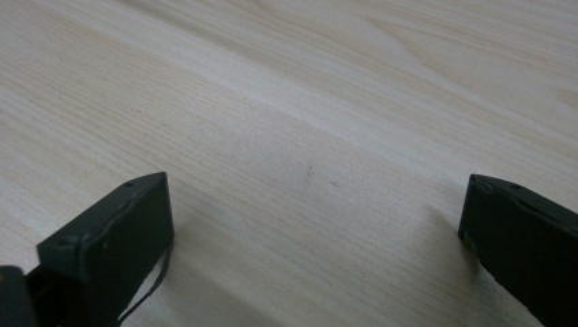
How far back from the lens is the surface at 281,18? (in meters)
0.141
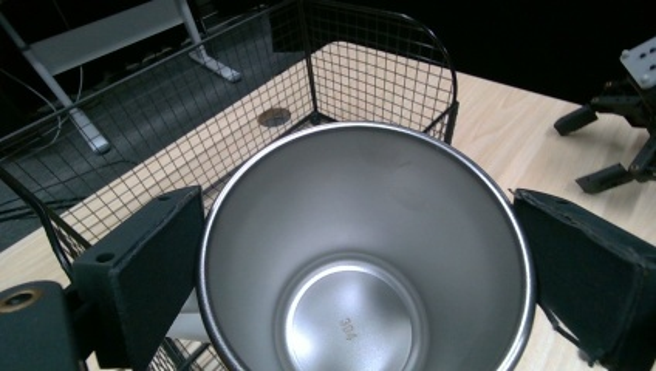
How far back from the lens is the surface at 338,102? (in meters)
0.520
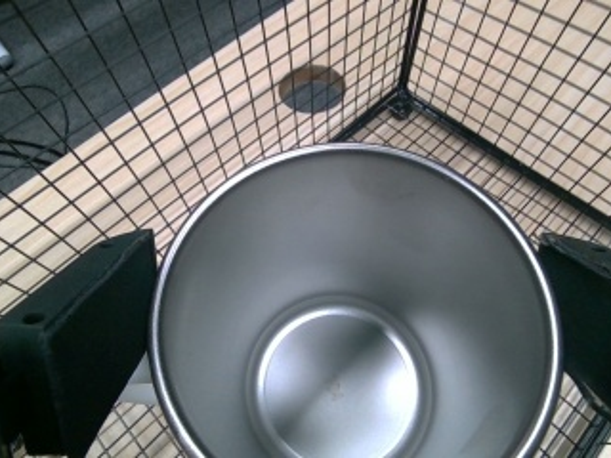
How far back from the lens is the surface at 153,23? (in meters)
1.322
